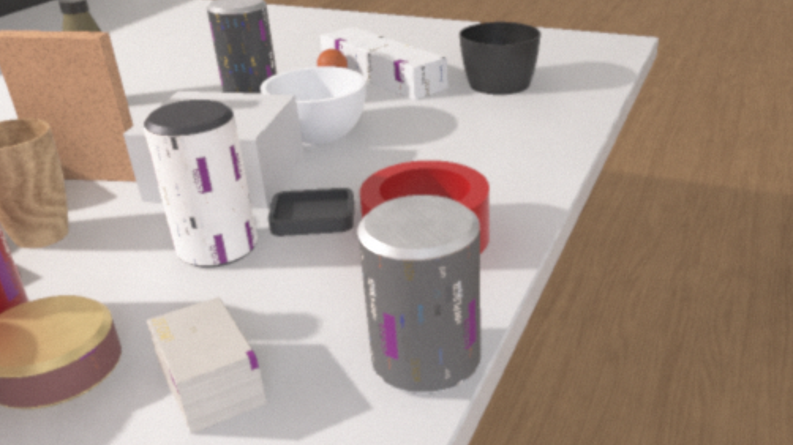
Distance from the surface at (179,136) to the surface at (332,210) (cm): 16.7
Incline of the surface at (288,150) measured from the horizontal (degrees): 90
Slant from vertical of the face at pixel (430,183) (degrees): 0
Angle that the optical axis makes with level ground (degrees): 29
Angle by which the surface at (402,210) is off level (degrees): 0
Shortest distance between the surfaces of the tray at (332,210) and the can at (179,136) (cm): 1.3
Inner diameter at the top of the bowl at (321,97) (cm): 10.2
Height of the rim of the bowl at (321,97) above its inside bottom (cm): 5.3
